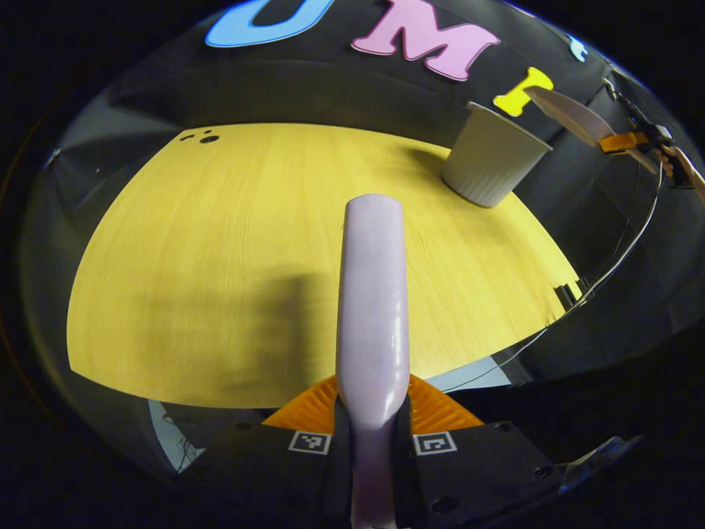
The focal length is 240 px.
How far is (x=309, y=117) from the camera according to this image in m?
0.548

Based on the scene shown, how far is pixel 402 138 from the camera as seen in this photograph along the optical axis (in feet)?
2.113

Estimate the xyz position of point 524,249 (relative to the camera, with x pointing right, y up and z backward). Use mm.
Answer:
(387, 41, -426)

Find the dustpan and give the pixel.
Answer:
[572,116]

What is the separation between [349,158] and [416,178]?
15.8cm

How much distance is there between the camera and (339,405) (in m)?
0.094

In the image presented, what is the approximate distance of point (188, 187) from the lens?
32.3 cm

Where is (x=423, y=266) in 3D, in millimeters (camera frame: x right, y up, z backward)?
(100, -3, -322)

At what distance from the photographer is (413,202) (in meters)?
0.416

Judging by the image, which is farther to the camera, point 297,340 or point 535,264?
point 535,264

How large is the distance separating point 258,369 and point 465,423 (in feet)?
0.627

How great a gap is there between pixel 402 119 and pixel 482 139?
0.319 meters

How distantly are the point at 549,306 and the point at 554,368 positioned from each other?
81.1 centimetres

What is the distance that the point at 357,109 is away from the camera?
21.14 inches

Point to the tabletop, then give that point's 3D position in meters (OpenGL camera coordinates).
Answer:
[208,250], at (-0.186, 0.022, -0.262)

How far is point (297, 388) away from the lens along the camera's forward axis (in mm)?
191

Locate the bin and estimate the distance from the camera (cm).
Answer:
(491, 165), 38.8 cm

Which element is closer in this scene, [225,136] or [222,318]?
[222,318]

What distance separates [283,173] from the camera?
390 millimetres

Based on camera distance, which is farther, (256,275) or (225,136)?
(225,136)
